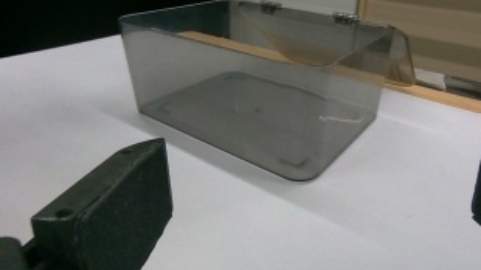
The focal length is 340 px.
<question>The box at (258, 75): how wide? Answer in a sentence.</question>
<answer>In reality, the box at (258, 75) is 9.9 inches wide.</answer>
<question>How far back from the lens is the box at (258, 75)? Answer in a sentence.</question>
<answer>The camera is separated from the box at (258, 75) by 9.6 inches.</answer>
